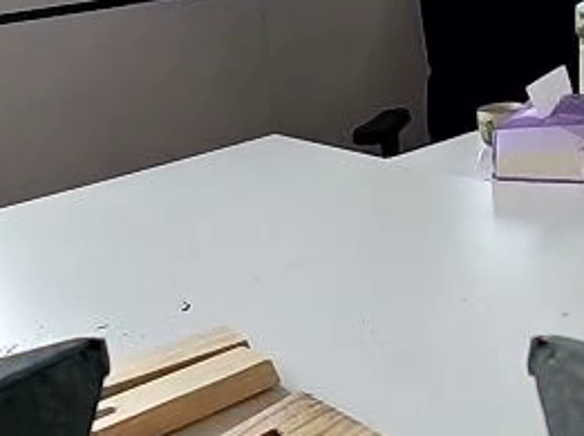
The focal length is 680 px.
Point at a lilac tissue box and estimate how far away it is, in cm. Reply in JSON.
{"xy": [562, 144], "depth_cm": 67.7}
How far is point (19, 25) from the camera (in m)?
1.296
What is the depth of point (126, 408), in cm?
37.4
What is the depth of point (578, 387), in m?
0.088
